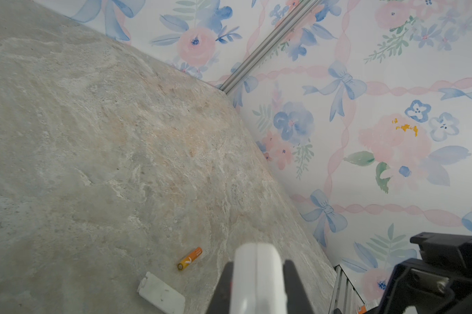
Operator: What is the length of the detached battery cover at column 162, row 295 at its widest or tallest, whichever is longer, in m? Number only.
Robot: 0.062
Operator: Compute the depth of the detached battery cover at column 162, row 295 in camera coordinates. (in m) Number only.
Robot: 0.254
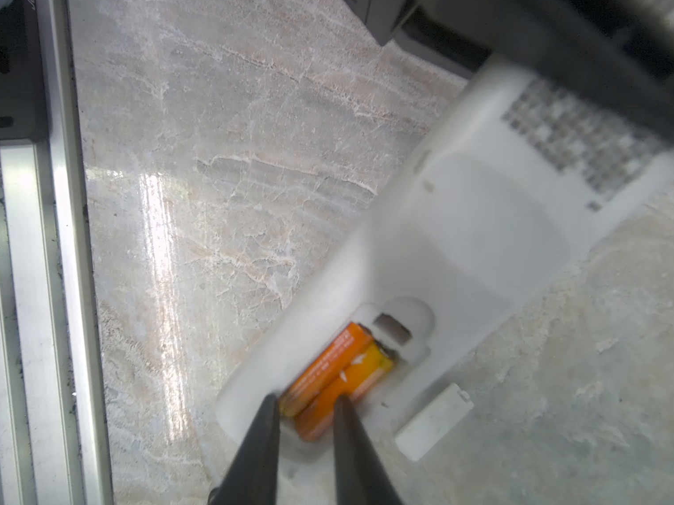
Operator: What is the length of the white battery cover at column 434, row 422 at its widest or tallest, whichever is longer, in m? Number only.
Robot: 0.062
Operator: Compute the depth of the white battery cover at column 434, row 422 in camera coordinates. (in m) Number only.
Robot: 0.217
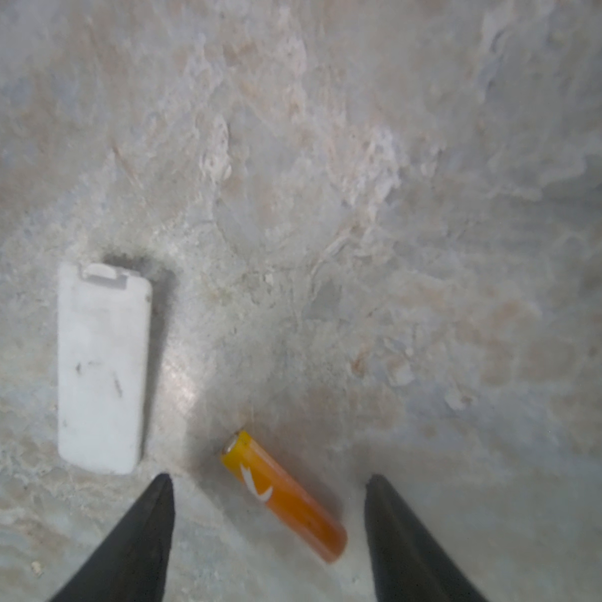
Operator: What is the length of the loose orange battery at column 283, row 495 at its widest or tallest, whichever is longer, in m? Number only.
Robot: 0.043
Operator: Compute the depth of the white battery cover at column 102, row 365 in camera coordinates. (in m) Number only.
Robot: 0.094
